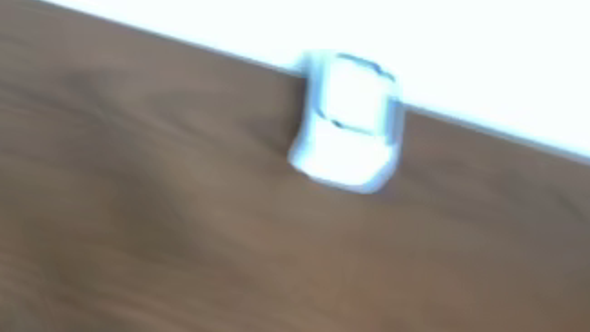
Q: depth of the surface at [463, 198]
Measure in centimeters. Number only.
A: 74.0
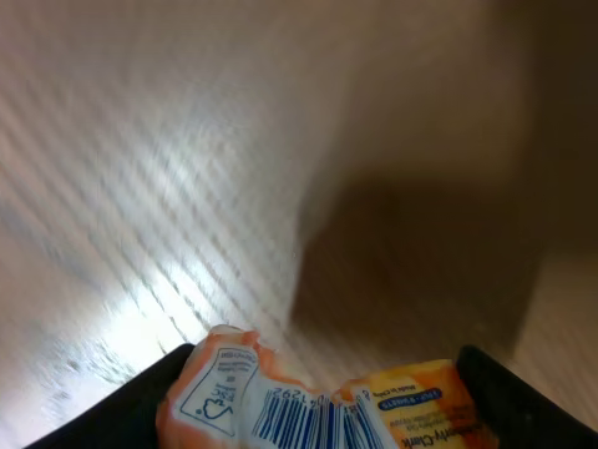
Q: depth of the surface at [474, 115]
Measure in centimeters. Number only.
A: 11.3
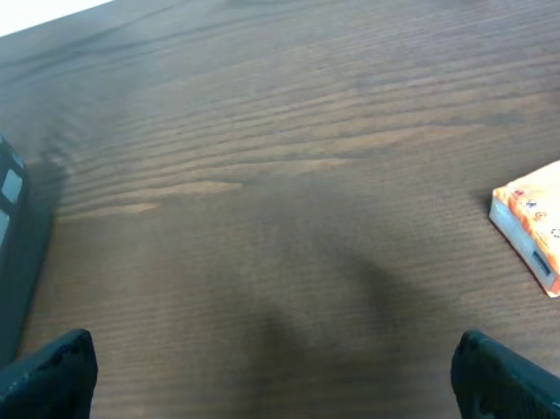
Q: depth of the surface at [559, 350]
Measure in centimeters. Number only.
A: 18.9
